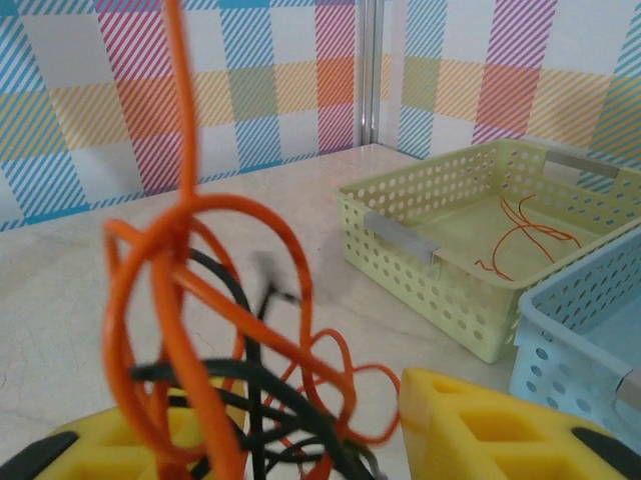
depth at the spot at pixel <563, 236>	45.2 centimetres
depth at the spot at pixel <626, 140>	45.8 centimetres
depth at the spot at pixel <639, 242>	30.4 centimetres
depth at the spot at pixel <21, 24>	49.5 centimetres
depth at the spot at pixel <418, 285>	33.5 centimetres
